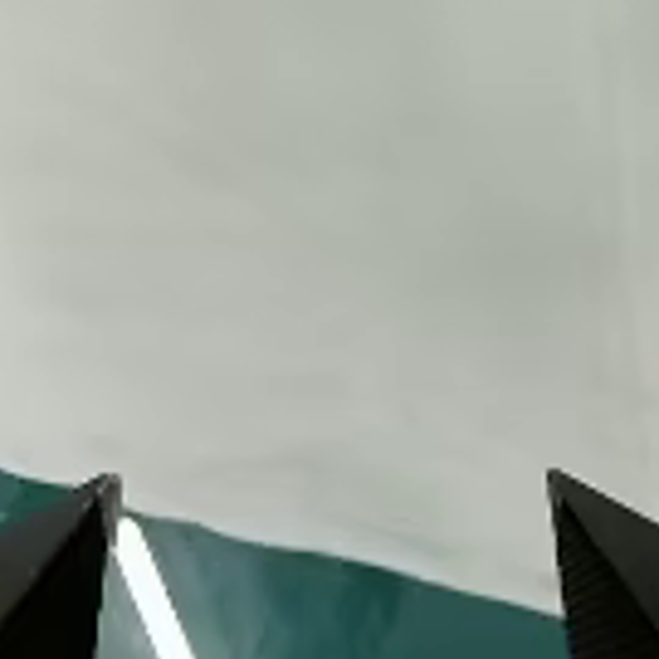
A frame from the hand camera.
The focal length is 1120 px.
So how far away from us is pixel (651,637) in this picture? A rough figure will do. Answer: Depth: 13 centimeters.
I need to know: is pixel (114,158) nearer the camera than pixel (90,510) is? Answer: no
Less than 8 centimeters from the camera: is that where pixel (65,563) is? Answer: no
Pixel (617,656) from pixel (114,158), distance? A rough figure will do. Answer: Somewhere around 21 centimeters.
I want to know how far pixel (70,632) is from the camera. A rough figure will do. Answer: 15 centimeters.
